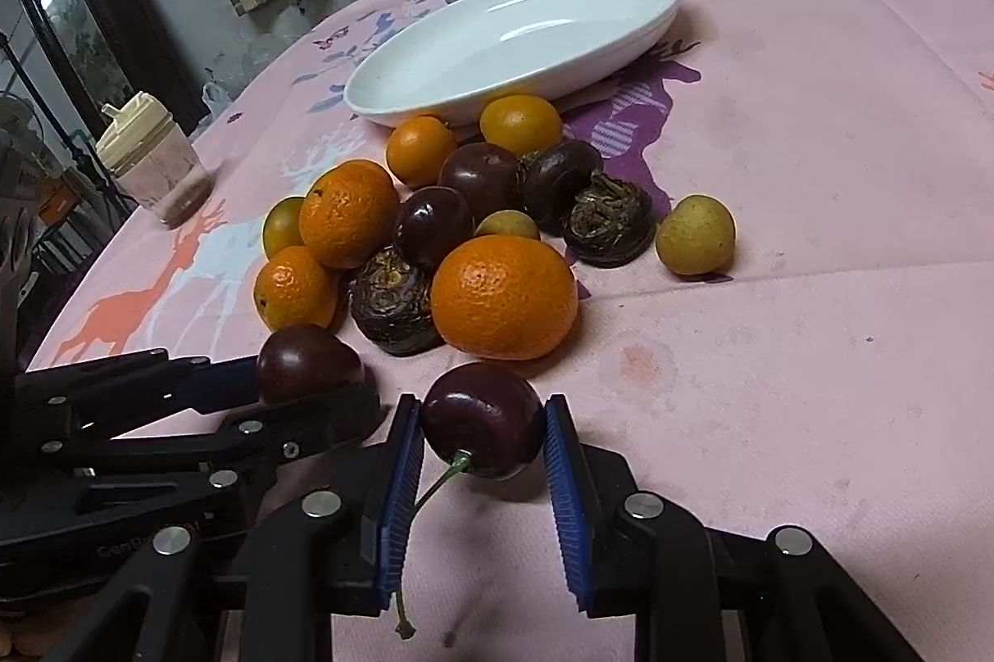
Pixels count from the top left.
[request] Coming at the dark cherry near column 482, row 430 from the side opposite the beige lid: is that the right or left in the camera image?
a) right b) left
[reply] a
[request] Taking x as the pixel column, increasing rightward, which object would argmin over x return: the dark cherry near column 482, row 430 or the beige lid?
a) the dark cherry b) the beige lid
[reply] b
[request] Claim one says the beige lid is the smaller object; claim two says the dark cherry near column 482, row 430 is the smaller object. Which is wrong, claim one or claim two?
a) claim two b) claim one
[reply] b
[request] If a depth image from this camera shows near things brighter, would the beige lid appear brighter than the small yellow fruit near column 695, row 233?
a) no b) yes
[reply] a
[request] If you slide a sheet of paper down over the printed photo from its top edge, which of the beige lid or the small yellow fruit near column 695, row 233 gets hidden first?
a) the small yellow fruit b) the beige lid
[reply] b
[request] Suppose the lens is sharp at the distance of the small yellow fruit near column 695, row 233. Is the beige lid blurry from being behind the focus or in front of the focus?
a) behind the focus b) in front of the focus
[reply] a
